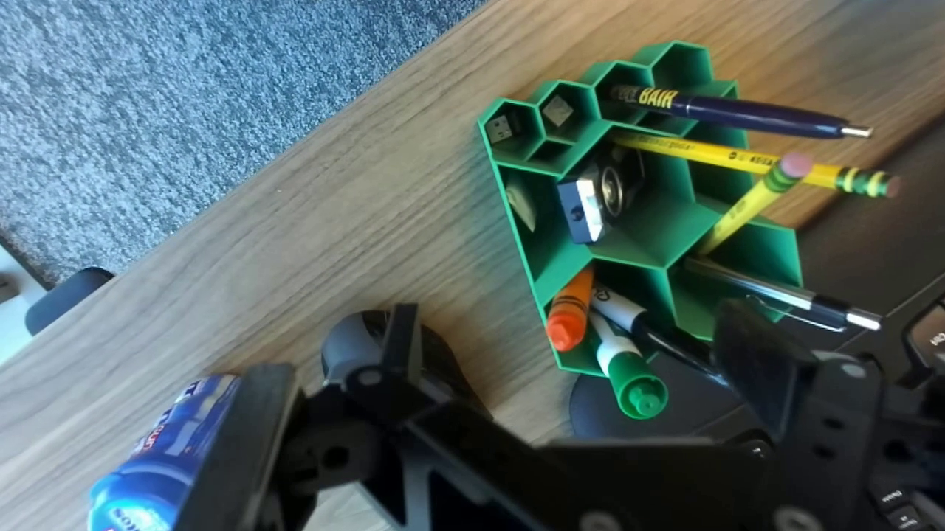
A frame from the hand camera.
camera-to-orange crayon distance (centimetres) = 19
the green-capped marker near x=641, y=391 distance from viewpoint (centimetres) = 19
camera range to the dark blue pen (centimetres) = 19
